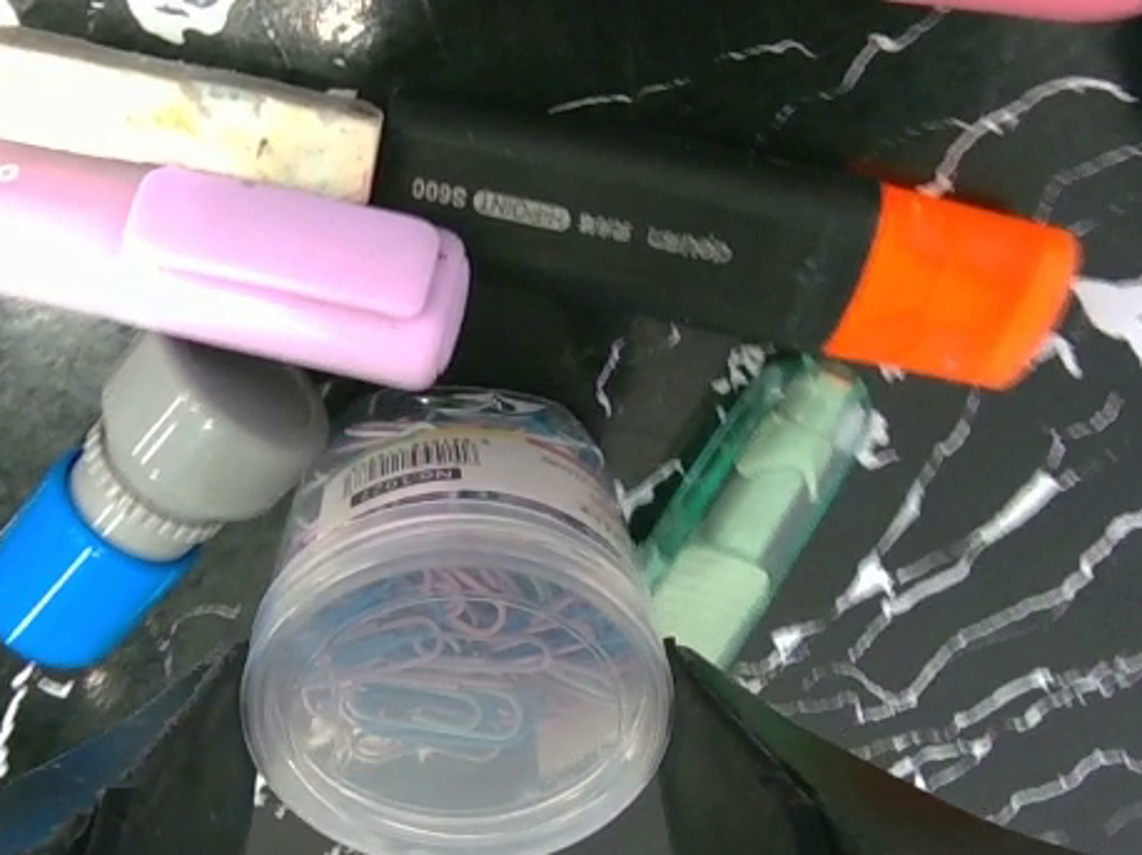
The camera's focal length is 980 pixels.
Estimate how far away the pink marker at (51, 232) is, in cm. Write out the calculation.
Physical span ≈ 2.0 cm
Edges: (36, 299), (69, 156)
Span in the image = sqrt((69 - 36)^2 + (299 - 156)^2) = 147 px
Depth = focal length * physical span / span in the image = 980 * 2.0 / 147 = 13.3 cm
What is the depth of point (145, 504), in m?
0.149
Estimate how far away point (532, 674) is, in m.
0.133
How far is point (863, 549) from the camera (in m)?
0.191
